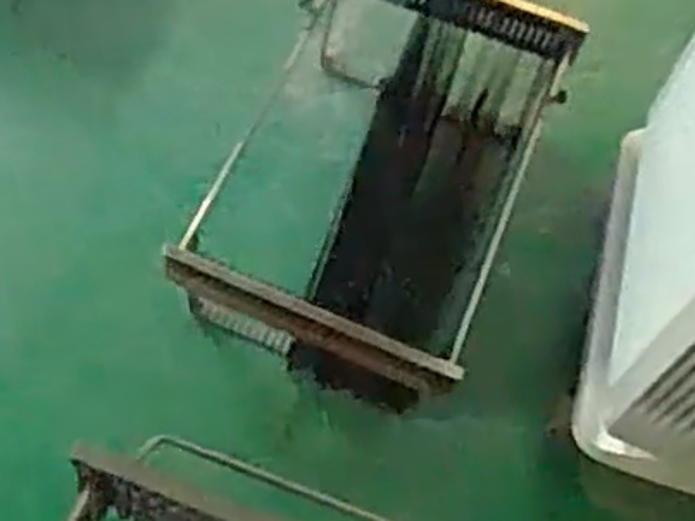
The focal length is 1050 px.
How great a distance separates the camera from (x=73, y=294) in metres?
1.75

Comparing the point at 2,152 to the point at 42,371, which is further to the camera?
the point at 2,152

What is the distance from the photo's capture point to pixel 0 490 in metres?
1.56

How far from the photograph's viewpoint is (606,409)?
4.998 feet

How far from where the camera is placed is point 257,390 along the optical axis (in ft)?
5.54

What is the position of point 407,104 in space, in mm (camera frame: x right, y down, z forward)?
(110, -287, 1945)

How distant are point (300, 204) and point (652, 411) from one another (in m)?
0.73

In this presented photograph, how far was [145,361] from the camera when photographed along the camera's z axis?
5.570 ft

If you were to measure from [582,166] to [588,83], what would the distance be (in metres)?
0.17

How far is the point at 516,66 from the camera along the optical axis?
6.006ft

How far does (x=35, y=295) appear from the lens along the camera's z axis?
1743mm

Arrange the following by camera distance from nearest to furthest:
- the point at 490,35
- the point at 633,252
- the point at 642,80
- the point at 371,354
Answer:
the point at 371,354 → the point at 633,252 → the point at 490,35 → the point at 642,80

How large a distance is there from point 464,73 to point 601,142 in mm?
395

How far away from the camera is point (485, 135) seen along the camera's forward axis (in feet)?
6.11

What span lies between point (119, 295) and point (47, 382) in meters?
0.19

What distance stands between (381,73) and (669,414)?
85.5 centimetres

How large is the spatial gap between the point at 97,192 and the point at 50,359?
328mm

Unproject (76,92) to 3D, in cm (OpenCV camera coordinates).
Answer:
(-50.6, -31.5, 192.7)

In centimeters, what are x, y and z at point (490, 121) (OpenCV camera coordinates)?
(24.8, -24.3, 186.3)

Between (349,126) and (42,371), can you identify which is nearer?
(42,371)

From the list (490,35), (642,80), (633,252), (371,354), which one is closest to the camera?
(371,354)

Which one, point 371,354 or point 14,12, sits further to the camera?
point 14,12

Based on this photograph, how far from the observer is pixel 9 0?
6.433 feet
